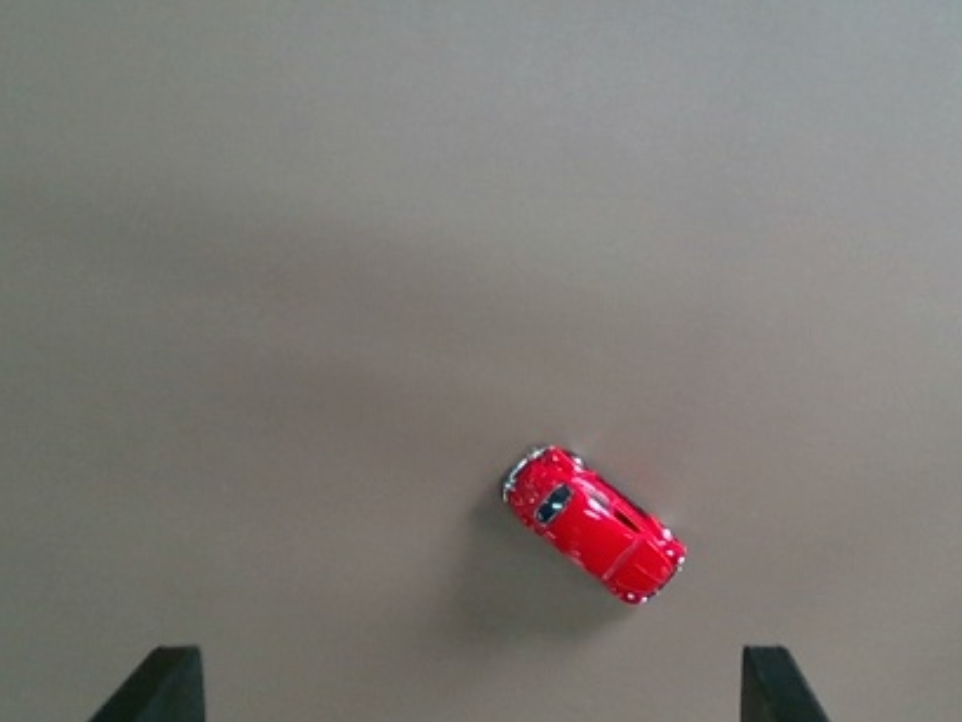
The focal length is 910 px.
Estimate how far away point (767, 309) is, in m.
0.51
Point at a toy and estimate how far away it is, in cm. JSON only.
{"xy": [593, 525], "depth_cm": 49.1}
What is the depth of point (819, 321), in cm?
50.9
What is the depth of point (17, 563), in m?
0.50
